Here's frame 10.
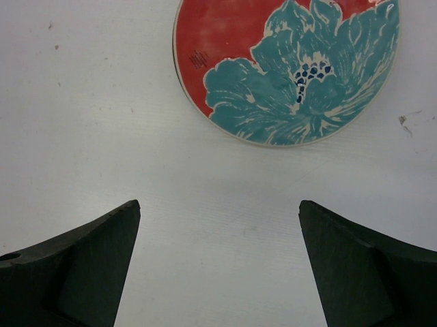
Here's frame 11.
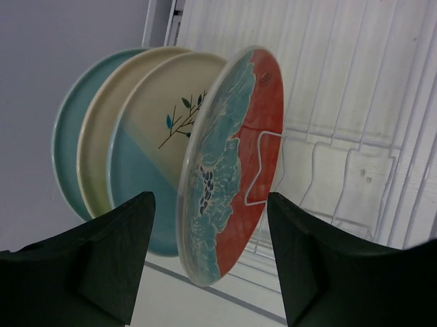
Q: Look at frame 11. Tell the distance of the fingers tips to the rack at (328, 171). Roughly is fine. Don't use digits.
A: Twenty-three centimetres
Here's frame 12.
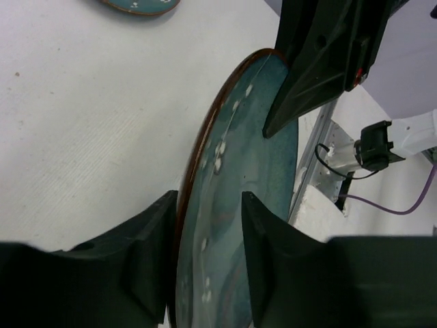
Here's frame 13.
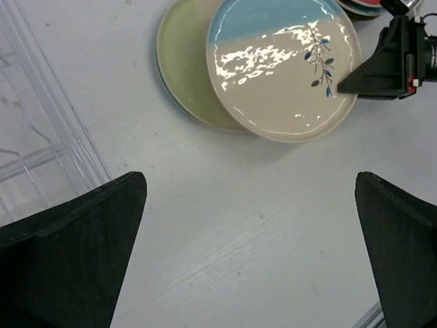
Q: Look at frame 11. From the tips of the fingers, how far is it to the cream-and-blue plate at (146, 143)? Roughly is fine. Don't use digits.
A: Ten centimetres
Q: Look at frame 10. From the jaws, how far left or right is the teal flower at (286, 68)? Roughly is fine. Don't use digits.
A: Seven centimetres right
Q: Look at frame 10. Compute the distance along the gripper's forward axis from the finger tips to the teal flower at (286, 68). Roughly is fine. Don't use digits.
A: Seventeen centimetres
